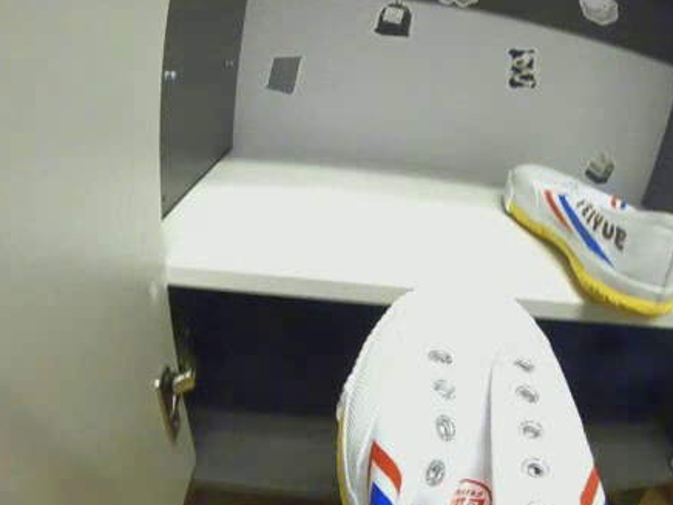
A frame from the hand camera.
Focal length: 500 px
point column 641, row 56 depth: 0.433 m.
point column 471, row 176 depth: 0.537 m.
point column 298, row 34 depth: 0.448 m.
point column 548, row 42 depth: 0.439 m.
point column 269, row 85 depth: 0.481 m.
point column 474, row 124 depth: 0.500 m.
